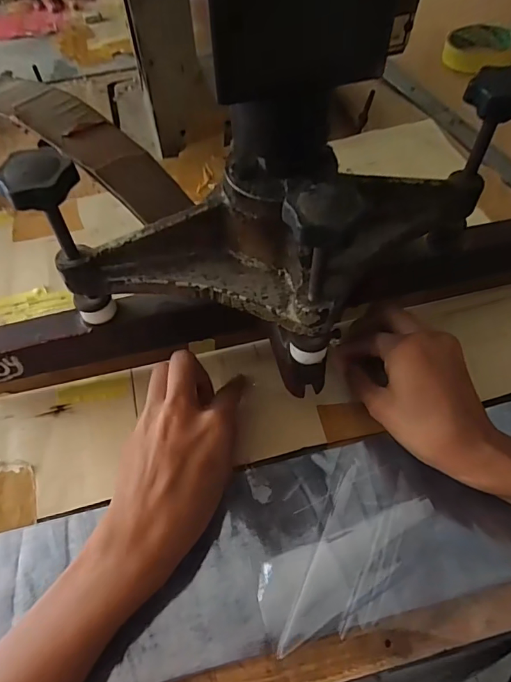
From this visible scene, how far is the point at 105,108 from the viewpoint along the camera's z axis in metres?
0.582

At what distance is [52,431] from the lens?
31.0cm

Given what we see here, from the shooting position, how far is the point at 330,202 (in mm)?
186

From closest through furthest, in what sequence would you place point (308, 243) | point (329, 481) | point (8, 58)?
point (308, 243) < point (329, 481) < point (8, 58)

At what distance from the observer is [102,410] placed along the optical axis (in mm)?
320

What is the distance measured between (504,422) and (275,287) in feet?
0.619

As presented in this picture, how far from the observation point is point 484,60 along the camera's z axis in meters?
0.595

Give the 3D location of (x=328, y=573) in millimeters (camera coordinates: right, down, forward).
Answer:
(42, 135, 243)

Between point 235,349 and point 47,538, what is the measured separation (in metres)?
0.185

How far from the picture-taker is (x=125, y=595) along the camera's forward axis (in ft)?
0.690

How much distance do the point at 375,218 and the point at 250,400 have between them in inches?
5.82

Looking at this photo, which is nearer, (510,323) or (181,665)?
(181,665)

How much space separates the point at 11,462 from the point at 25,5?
0.808 meters

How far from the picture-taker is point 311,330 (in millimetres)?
237

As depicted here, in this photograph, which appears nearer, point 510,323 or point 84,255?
point 84,255

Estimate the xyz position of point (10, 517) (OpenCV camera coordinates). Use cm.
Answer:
(-16.0, 11.5, 27.4)

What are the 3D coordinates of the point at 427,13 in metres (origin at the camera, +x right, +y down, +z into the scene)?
(0.236, -0.445, 0.671)

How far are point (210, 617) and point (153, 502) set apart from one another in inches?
2.93

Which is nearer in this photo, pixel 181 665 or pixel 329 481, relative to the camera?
pixel 181 665

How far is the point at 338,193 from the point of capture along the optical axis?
0.620ft

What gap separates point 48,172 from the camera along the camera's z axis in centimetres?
21.0

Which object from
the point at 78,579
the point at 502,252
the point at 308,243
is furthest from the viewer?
the point at 502,252

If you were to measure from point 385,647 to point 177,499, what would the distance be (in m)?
0.142
